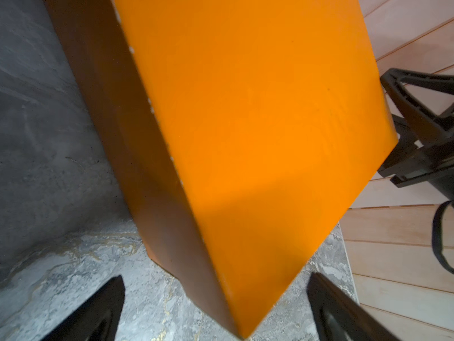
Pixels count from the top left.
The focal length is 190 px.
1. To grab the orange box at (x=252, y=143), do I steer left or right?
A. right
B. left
A
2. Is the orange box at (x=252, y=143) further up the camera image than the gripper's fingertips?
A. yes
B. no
A
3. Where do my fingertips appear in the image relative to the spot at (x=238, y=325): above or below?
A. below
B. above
B
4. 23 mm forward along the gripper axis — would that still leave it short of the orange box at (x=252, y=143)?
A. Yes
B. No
B
